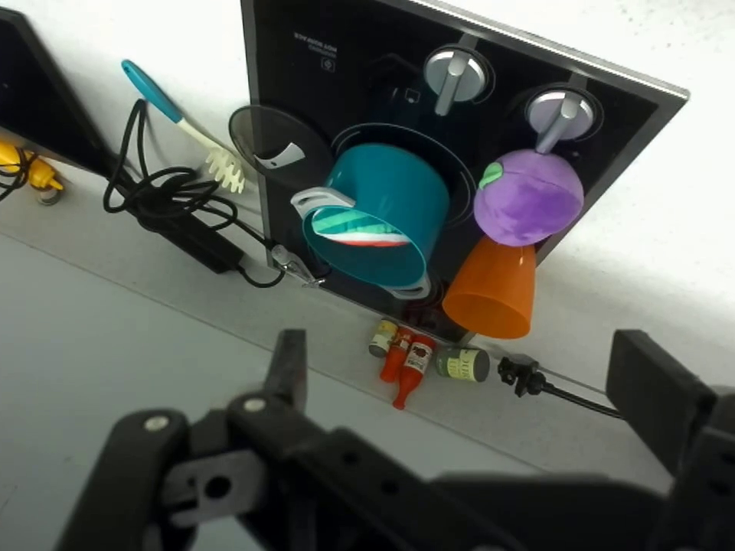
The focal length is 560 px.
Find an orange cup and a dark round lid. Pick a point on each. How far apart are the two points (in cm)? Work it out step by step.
Orange cup: pixel (493, 291), depth ~ 46.0 cm
Dark round lid: pixel (276, 133), depth ~ 52.2 cm
Difference in the image plane ~ 23.6 cm
Depth difference = 52.2 - 46.0 = 6.2 cm
Straight-line distance = sqrt(difference in the image plane**2 + depth difference**2) = sqrt(23.6**2 + 6.2**2) = 24.4 cm
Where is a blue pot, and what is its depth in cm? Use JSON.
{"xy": [383, 184], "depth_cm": 43.8}
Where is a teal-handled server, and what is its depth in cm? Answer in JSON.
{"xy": [161, 99], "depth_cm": 54.7}
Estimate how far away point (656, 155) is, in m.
0.372
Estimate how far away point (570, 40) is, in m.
0.327
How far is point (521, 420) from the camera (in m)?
0.802
